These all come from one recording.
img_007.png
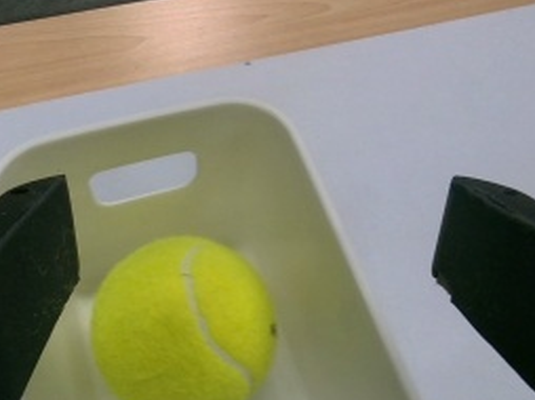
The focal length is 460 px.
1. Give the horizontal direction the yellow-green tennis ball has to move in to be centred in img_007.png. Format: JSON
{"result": "right"}
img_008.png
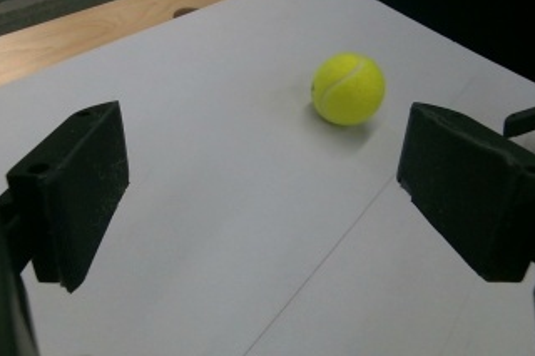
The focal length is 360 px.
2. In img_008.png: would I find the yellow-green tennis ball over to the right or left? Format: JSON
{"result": "right"}
